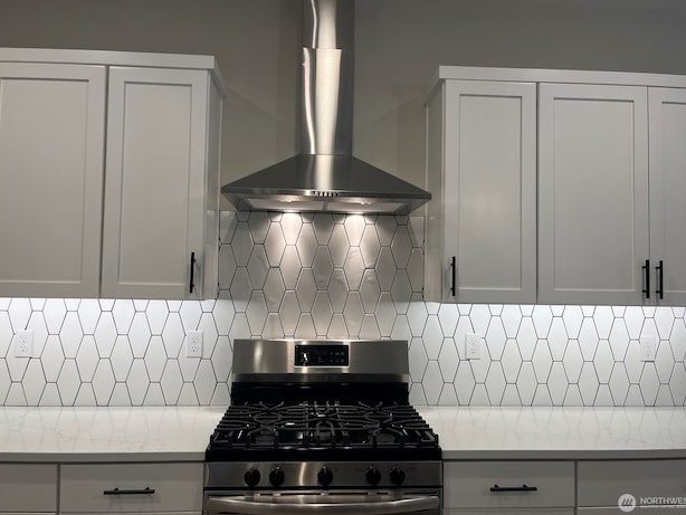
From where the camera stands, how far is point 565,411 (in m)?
2.84

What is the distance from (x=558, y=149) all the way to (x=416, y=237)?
725 millimetres

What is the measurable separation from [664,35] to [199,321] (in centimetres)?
258

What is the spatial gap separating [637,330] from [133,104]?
7.99ft

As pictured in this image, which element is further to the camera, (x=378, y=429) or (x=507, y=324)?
(x=507, y=324)

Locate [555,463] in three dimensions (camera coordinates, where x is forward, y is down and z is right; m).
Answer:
(2.20, 0.70, 0.73)

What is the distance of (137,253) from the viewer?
2.53 meters

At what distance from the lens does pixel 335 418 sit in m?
2.50

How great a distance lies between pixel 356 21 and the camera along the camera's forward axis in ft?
9.87

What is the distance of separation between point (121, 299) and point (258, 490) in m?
1.14

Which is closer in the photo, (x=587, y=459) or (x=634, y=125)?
(x=587, y=459)

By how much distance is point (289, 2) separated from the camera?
9.78 ft

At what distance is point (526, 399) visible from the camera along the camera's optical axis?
2.95m

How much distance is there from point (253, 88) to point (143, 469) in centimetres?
171

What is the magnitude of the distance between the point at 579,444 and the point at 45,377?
7.24 feet

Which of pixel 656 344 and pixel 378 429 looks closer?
pixel 378 429

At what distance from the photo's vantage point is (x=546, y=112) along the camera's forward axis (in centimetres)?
265

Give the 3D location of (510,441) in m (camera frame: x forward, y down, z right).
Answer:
(2.28, 0.65, 0.59)

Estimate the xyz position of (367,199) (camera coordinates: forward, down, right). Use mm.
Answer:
(2524, -228, 94)

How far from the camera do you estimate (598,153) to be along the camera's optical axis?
2.66 meters

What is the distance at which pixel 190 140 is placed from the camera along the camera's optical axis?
256 centimetres
